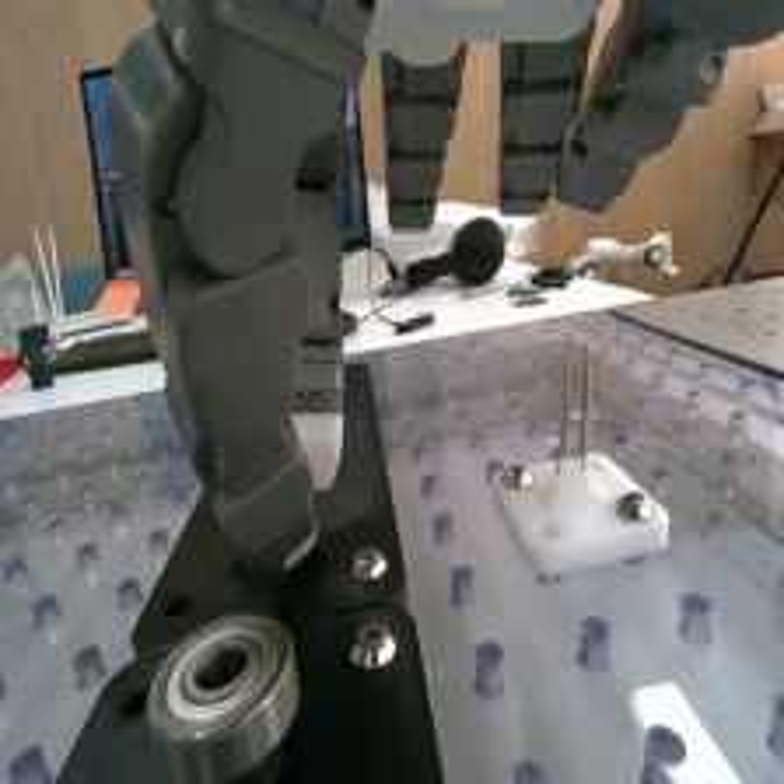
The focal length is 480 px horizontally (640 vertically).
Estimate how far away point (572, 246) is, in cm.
259.0
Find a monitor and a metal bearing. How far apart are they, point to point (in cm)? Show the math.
Monitor: pixel (96, 85), depth ~ 93.1 cm
Metal bearing: pixel (225, 694), depth ~ 7.5 cm
Gap across the image ~ 74.3 cm
Depth gap = 93.1 - 7.5 = 85.6 cm
Total distance = sqrt(gap across the image**2 + depth gap**2) = sqrt(74.3**2 + 85.6**2) = 113.3 cm
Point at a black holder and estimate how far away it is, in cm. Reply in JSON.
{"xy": [351, 726], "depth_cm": 8.7}
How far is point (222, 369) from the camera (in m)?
0.08
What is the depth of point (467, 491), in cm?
17.0
